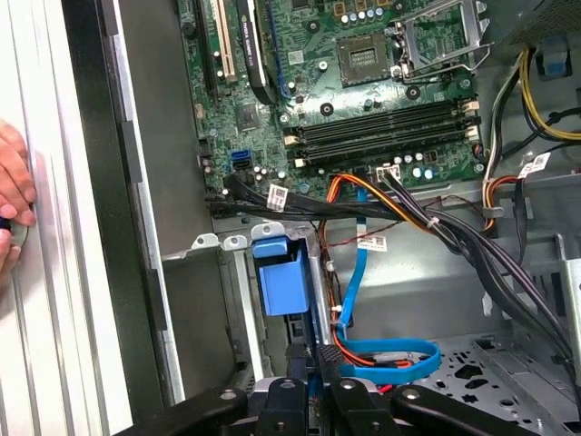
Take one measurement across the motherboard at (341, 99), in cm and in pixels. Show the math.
True size ≈ 25.0 cm
Opposite edges: (192, 99), (476, 99)
Size in the image = 476 − 192 = 284 px
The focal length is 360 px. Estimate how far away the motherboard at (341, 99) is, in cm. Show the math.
Depth = focal length × true size / size in the image = 360 × 25.0 / 284 = 31.7 cm
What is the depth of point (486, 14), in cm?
27.7
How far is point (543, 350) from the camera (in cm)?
26.6
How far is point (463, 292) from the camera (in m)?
0.328
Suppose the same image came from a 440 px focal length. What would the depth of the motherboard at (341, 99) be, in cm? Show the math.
Depth = focal length × true size / size in the image = 440 × 25.0 / 284 = 38.7 cm
